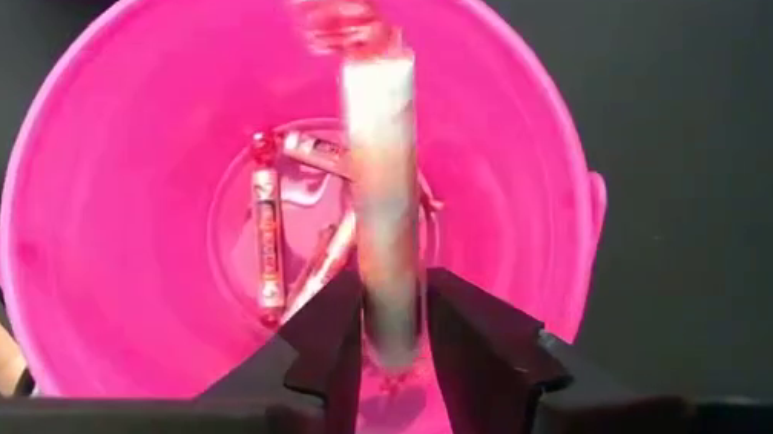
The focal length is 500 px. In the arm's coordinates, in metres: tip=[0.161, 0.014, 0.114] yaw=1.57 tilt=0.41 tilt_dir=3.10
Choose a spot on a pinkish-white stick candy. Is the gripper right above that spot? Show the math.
Pinkish-white stick candy: at (378, 158)
Spot straight below the gripper: (388, 295)
Gap right in the image ~ -0.004 m
Gap up in the image ~ 0.027 m
Image right, in the arm's axes = (cos(yaw), sin(yaw)) = (cos(1.57), sin(1.57)) = (0.001, 1.000)
Image up, in the arm's axes = (-sin(yaw), cos(yaw)) = (-1.000, 0.001)
Move = gap right * image right + gap up * image up = -0.004 * (0.001, 1.000) + 0.027 * (-1.000, 0.001) = (-0.027, -0.004) m
New position = tip + move = (0.161, 0.014) + (-0.027, -0.004) = (0.134, 0.010) m
Length of the move = sqrt((-0.027)**2 + (-0.004)**2) = 0.027 m
Lined up (within 0.02 m)? 0.027 >= 0.02, so no
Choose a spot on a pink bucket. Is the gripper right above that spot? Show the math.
Pink bucket: at (126, 189)
Spot straight below the gripper: (388, 295)
Gap right in the image ~ -0.079 m
Gap up in the image ~ 0.028 m
Image right, in the arm's axes = (cos(yaw), sin(yaw)) = (cos(1.57), sin(1.57)) = (0.001, 1.000)
Image up, in the arm's axes = (-sin(yaw), cos(yaw)) = (-1.000, 0.001)
Move = gap right * image right + gap up * image up = -0.079 * (0.001, 1.000) + 0.028 * (-1.000, 0.001) = (-0.028, -0.079) m
New position = tip + move = (0.161, 0.014) + (-0.028, -0.079) = (0.133, -0.065) m
Length of the move = sqrt((-0.028)**2 + (-0.079)**2) = 0.084 m
Lined up (within 0.02 m)? 0.084 >= 0.02, so no
